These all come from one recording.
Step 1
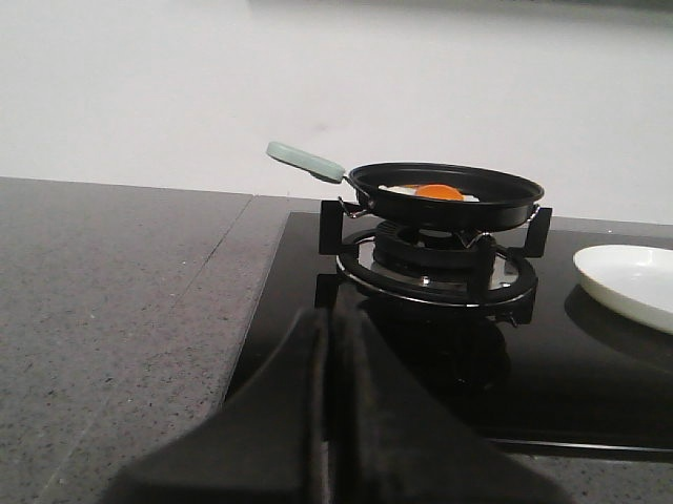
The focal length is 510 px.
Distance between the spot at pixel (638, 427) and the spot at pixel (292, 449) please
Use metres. 0.279 m
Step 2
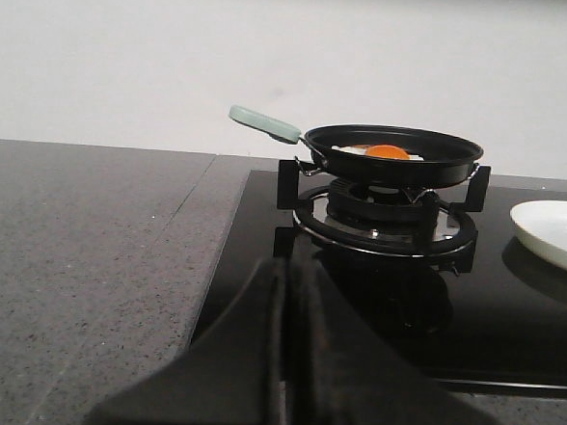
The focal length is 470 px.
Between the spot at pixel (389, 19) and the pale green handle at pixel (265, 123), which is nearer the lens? the pale green handle at pixel (265, 123)
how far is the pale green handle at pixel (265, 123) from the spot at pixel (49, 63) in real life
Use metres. 0.463 m
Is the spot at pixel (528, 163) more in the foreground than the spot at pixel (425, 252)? no
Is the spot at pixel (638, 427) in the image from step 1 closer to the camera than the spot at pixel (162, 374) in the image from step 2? no
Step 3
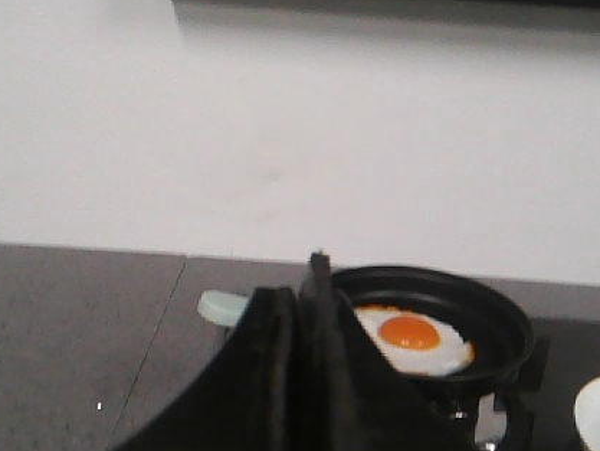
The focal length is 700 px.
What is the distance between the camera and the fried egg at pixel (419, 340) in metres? 0.502 m
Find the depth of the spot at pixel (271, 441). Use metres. 0.074 m
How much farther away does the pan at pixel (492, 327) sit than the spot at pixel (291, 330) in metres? 0.428 m
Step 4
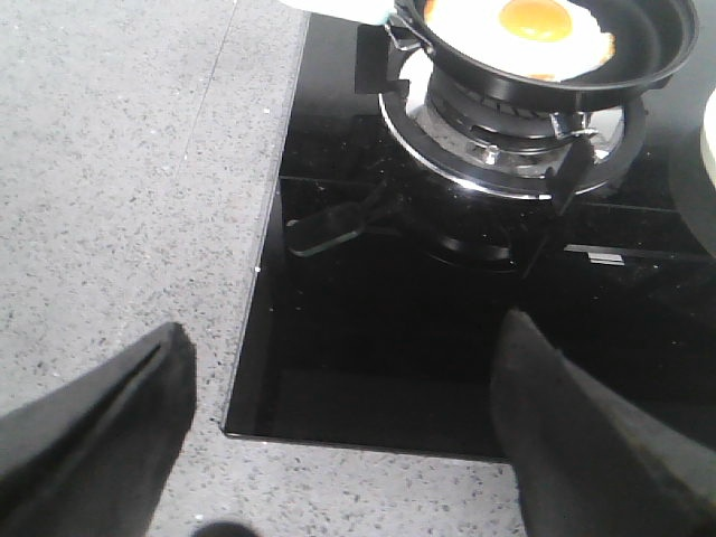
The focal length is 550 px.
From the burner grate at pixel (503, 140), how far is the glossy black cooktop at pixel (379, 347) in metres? 0.156 m
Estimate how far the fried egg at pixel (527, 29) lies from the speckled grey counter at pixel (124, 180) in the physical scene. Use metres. 0.251 m
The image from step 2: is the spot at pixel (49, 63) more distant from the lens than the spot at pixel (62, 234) yes
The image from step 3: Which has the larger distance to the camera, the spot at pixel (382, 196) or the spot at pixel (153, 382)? the spot at pixel (382, 196)
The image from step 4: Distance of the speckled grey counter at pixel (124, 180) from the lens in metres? 0.330 m
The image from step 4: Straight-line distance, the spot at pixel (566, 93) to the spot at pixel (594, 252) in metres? 0.096 m
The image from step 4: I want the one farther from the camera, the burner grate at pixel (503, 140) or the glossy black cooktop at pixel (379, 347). the burner grate
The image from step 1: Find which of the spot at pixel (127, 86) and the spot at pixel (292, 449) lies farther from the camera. the spot at pixel (127, 86)
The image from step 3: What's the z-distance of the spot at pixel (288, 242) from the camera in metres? 0.793 m
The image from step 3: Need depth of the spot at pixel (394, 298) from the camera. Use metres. 0.577 m
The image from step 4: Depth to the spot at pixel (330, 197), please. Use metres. 0.327 m
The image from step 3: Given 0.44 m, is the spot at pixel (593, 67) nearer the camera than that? no
